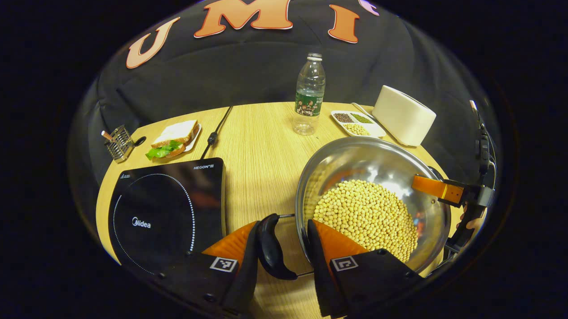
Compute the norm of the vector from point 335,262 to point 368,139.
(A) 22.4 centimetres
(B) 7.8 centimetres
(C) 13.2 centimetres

(A)

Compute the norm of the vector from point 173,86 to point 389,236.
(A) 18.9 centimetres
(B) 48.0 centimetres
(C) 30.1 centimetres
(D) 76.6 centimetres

(D)

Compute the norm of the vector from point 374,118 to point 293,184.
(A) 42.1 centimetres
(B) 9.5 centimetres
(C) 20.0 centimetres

(A)

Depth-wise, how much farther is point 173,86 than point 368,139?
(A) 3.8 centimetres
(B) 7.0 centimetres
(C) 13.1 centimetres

(C)

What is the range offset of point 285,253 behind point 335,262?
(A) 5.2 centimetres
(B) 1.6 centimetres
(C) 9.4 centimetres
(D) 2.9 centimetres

(C)

